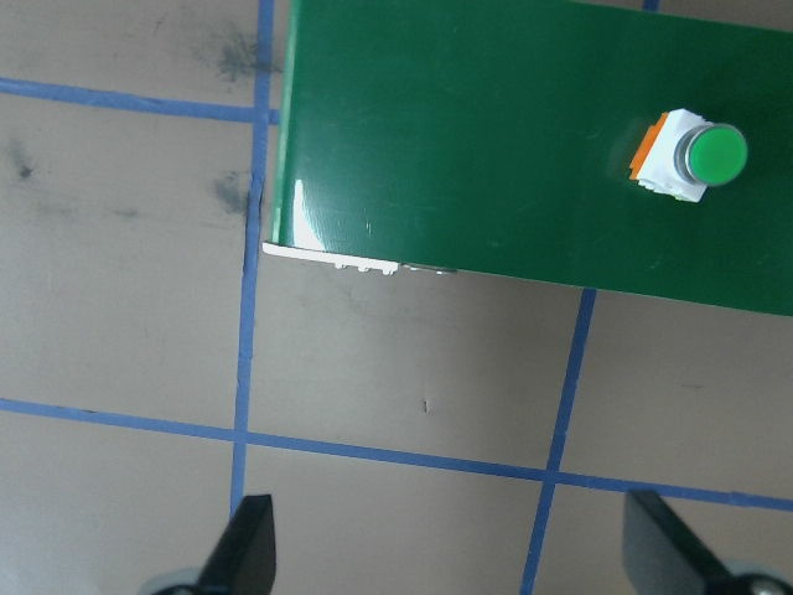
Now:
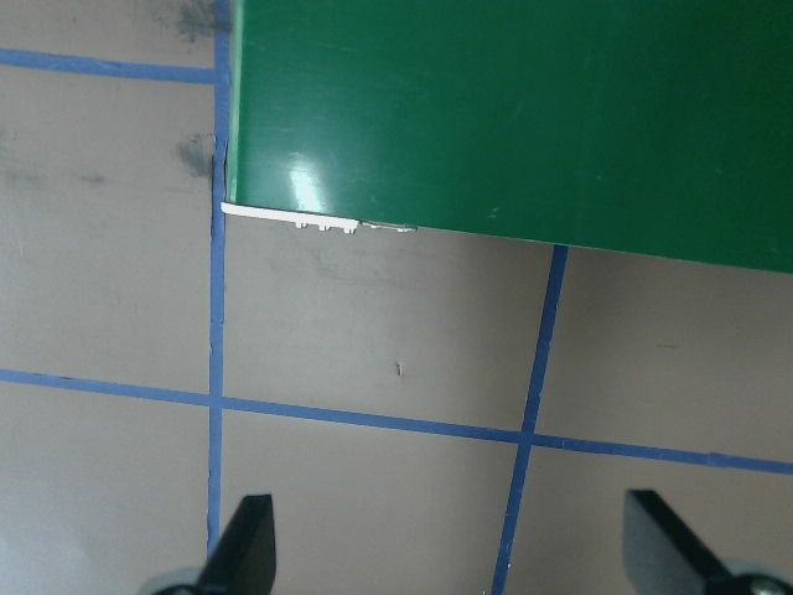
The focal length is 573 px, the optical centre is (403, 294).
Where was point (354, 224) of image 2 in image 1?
[395, 267]
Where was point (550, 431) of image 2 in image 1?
[575, 470]
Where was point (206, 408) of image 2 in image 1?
[230, 443]
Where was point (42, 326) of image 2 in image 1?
[67, 358]
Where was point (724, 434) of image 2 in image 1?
[745, 474]
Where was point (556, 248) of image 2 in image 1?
[585, 290]
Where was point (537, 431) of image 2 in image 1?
[561, 470]
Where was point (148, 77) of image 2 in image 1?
[186, 115]
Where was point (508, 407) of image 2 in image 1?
[534, 445]
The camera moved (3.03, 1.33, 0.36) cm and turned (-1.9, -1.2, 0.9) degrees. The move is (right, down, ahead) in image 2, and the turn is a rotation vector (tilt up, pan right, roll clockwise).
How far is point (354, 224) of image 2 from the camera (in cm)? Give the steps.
In image 1: (395, 267)
Lens distortion: small
With the camera's turn undone = (395, 267) rotated by (1.9, 1.2, -0.9) degrees = (406, 248)
Parallax in x = 406 − 354 = 52 px
Pixels from centre = 406 − 403 = 3 px
Depth = (focal length × move right − pixels from centre × move ahead) / parallax = (573 × 3.03 − 3 × 0.36) / 52 = (1736.19 − 1.08) / 52 = 1735.11 / 52 = 33.4 cm
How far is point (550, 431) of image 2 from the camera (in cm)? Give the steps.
In image 1: (575, 470)
Lens distortion: small
With the camera's turn undone = (575, 470) rotated by (1.9, 1.2, -0.9) degrees = (589, 448)
Parallax in x = 589 − 550 = 39 px
Pixels from centre = 589 − 403 = 186 px
Depth = (focal length × move right − pixels from centre × move ahead) / parallax = (573 × 3.03 − 186 × 0.36) / 39 = (1736.19 − 66.96) / 39 = 1669.23 / 39 = 42.8 cm
